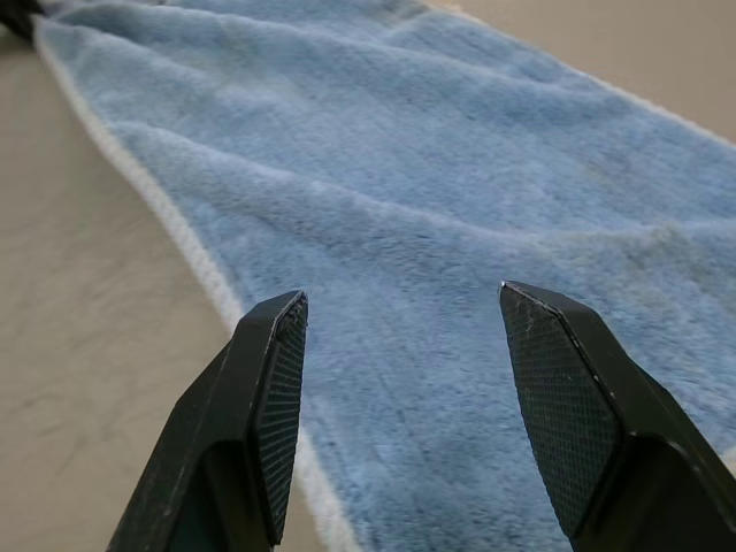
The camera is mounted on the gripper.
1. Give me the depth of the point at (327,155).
7.9 inches or so.
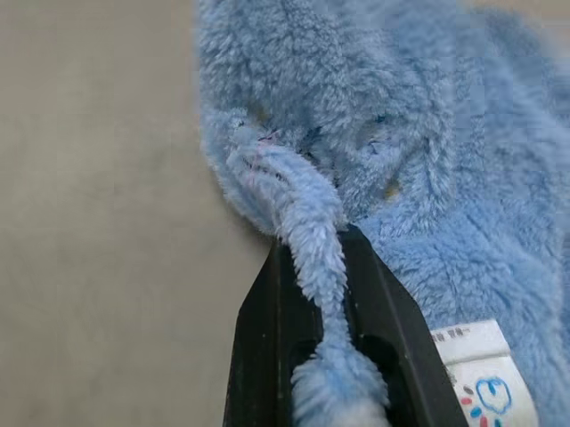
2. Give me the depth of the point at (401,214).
3.9 inches or so.
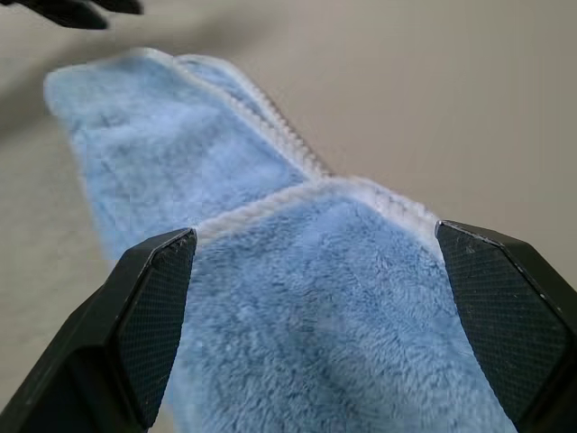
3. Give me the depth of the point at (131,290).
2.6 inches or so.
